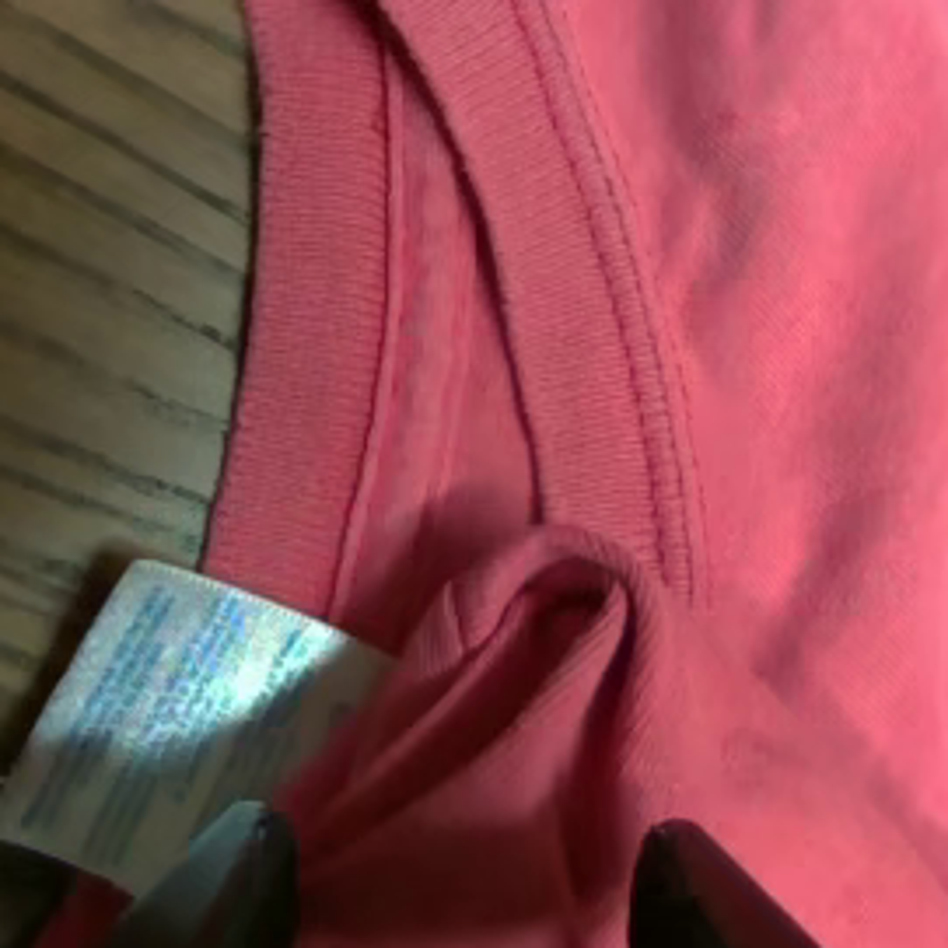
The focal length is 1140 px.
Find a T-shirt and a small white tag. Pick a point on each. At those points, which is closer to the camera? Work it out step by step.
T-shirt: pixel (914, 439), depth ~ 14.7 cm
Small white tag: pixel (215, 683), depth ~ 11.7 cm
Compare the depths: 11.7 < 14.7
Closer: small white tag
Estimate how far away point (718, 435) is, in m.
0.138
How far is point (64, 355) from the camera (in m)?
0.115
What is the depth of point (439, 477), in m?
0.127
